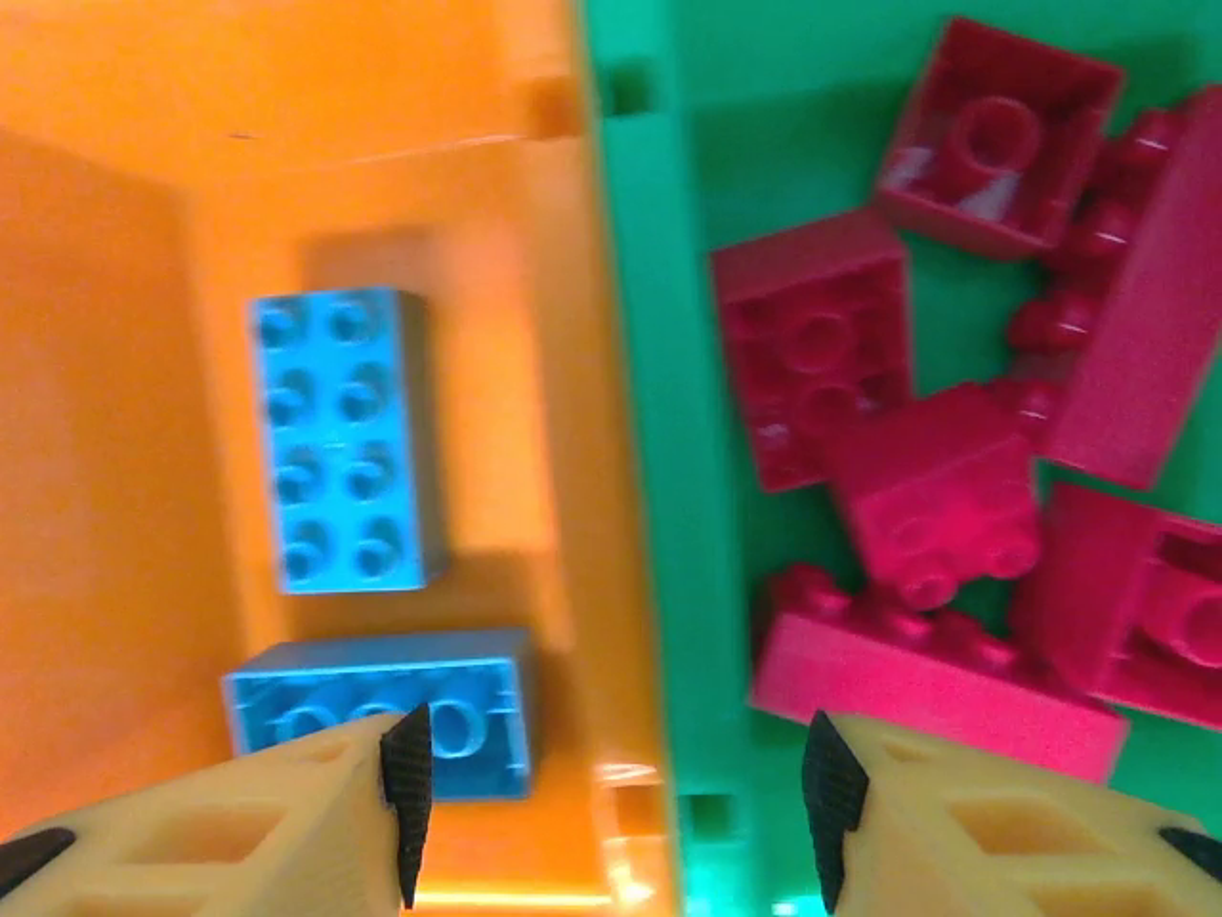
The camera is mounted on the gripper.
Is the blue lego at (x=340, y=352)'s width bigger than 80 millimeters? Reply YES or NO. NO.
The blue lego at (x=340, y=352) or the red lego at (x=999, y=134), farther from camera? blue lego
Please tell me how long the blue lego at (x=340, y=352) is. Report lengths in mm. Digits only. 68
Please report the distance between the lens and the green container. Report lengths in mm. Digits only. 158
